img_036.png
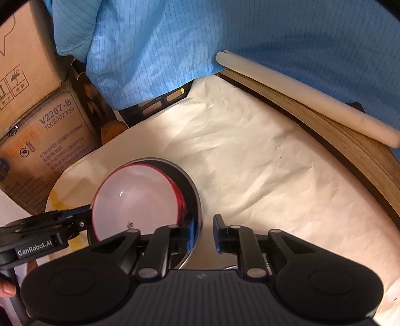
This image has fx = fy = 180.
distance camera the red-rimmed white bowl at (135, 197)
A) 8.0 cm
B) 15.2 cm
B)
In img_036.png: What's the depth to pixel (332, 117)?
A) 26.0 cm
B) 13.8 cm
B)
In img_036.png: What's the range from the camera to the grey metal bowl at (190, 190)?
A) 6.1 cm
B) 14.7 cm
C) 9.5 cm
B)
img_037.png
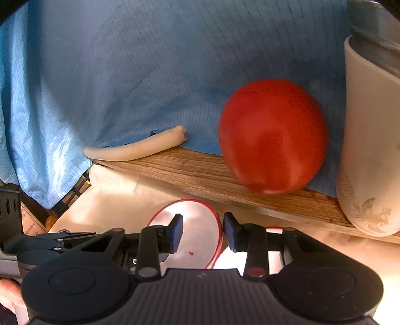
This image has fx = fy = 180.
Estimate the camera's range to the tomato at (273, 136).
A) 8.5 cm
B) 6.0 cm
A)
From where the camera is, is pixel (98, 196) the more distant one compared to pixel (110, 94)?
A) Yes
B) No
A)
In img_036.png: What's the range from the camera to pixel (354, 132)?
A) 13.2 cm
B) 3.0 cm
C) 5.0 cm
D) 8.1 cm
A)
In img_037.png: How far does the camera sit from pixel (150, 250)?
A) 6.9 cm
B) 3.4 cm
A)
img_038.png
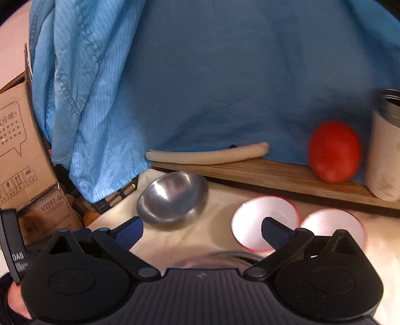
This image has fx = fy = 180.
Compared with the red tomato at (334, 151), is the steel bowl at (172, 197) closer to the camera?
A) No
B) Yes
A)
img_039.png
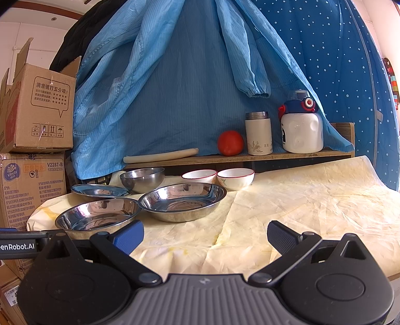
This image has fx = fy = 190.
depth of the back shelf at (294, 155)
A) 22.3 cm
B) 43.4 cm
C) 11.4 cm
B)
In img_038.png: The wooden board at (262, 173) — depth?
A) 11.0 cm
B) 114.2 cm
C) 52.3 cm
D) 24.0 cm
D)
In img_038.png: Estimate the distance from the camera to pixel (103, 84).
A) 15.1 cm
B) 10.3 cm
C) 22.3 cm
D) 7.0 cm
C)
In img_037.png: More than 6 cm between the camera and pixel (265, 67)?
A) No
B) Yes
B)
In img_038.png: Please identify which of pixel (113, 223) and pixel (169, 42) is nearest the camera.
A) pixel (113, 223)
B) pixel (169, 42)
B)
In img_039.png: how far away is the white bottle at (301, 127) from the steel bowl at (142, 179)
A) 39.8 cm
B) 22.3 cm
A)
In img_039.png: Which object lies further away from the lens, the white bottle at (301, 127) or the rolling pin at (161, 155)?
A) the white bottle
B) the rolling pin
B)
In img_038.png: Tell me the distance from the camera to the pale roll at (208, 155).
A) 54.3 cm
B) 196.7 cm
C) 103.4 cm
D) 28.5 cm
D)
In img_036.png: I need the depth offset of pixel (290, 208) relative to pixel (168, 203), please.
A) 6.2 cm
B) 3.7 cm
B)
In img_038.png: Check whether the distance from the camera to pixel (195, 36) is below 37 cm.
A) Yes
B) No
A)
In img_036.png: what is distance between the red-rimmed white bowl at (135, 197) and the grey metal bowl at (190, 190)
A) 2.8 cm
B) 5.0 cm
B)
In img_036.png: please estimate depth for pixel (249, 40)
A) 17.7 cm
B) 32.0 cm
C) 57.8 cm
A)
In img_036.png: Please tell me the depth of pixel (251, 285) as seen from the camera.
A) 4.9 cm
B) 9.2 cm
A)
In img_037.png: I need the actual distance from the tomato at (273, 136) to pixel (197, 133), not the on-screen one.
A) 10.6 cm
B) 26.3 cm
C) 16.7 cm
A)
